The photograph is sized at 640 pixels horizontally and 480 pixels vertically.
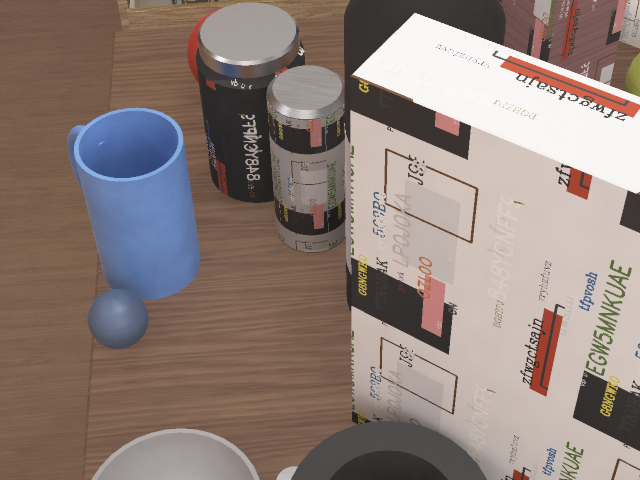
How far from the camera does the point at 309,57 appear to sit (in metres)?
0.979

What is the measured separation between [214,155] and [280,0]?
1183 millimetres

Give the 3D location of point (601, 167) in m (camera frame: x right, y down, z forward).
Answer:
(0.117, -0.030, 0.478)

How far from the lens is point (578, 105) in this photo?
0.505 metres

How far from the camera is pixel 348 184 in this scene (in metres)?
0.702

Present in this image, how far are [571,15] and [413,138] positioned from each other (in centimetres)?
27.5

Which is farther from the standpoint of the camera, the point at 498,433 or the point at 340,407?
the point at 340,407

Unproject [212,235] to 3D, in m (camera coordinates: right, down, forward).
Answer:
(-0.078, -0.003, 0.840)

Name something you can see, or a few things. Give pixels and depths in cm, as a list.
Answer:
- mug (140,207): 73.4 cm
- ball (118,319): 74.4 cm

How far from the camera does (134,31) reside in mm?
1009

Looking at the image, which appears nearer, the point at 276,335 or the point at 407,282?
the point at 407,282

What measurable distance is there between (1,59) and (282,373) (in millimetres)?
1606

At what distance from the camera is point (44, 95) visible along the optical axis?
2114 millimetres

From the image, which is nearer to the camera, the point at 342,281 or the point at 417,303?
the point at 417,303

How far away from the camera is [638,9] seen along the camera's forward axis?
37.48 inches

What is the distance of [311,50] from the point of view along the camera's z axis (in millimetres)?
985

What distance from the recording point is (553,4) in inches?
28.90

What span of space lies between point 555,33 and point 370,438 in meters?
0.293
